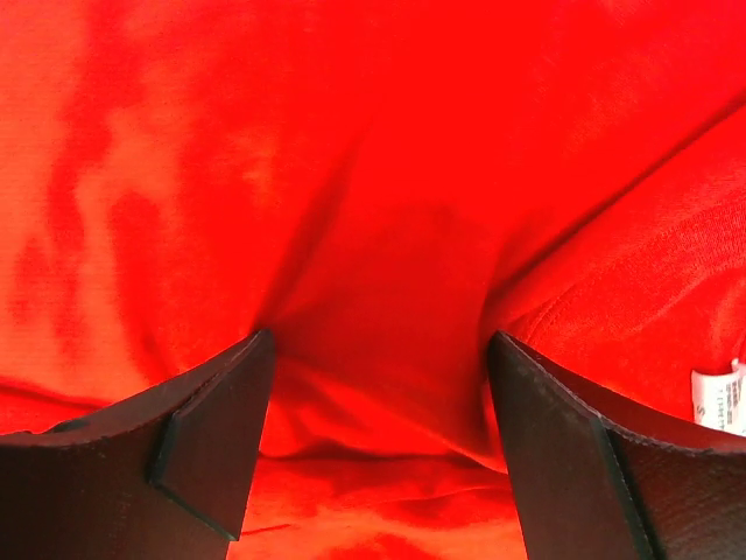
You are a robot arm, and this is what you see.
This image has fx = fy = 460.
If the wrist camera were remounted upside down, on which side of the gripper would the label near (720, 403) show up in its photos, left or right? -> left
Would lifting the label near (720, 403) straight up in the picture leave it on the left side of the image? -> no
